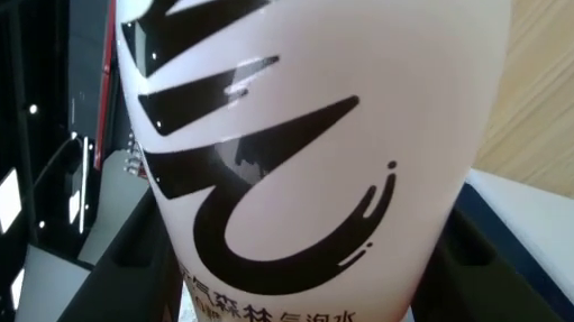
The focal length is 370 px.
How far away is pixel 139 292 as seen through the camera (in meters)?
0.07

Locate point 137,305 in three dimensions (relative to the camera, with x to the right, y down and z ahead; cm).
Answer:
(-2.9, 2.8, 6.7)

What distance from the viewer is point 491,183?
0.14 metres

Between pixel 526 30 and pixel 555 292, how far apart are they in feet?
0.65

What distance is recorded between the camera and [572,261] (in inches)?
4.34

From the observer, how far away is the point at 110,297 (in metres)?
0.07

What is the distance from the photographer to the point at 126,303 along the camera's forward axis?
6.7cm

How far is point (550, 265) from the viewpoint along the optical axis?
4.33 inches

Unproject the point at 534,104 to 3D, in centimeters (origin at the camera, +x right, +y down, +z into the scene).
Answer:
(14.1, -3.2, 22.1)

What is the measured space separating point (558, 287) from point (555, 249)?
0.50 inches

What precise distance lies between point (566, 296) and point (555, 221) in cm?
3.2

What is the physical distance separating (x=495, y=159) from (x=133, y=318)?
232 mm

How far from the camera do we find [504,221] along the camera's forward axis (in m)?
0.13

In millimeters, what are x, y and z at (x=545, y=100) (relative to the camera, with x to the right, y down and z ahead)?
(143, -34, 215)

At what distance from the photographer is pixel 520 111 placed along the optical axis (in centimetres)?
22.8

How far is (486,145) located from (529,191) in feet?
0.35

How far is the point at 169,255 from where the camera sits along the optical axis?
0.269 ft
